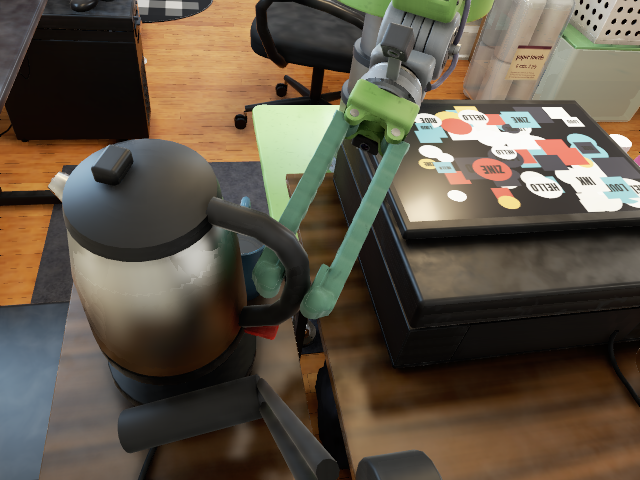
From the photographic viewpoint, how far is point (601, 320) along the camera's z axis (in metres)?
0.630

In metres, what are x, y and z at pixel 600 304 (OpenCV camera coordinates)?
(0.331, 0.076, 0.599)

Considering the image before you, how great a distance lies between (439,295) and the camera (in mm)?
535

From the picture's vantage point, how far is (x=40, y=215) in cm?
169.3

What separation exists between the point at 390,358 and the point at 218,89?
2.025 m

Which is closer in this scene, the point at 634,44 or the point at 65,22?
the point at 65,22

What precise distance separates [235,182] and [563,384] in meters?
1.484

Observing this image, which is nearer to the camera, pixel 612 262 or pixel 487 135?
pixel 612 262

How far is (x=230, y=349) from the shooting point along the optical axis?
20.76 inches

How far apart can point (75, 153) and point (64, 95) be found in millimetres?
218

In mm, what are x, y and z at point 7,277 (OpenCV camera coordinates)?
(-929, 112, 1507)

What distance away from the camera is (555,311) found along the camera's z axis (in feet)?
1.936

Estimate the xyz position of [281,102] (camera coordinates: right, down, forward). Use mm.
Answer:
(-161, -574, 2114)

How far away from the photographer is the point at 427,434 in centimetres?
57.2

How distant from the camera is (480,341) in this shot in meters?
0.609

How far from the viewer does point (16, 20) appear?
3.736ft

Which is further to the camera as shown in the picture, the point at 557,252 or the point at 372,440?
the point at 557,252

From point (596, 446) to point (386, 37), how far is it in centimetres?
51.2

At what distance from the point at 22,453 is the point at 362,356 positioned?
57.2 centimetres

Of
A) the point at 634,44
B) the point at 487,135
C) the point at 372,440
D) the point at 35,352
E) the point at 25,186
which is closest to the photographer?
the point at 372,440

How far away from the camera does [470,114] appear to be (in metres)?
0.762

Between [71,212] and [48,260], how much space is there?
136.1 centimetres

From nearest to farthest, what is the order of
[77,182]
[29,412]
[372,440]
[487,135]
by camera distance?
[77,182] < [372,440] < [487,135] < [29,412]
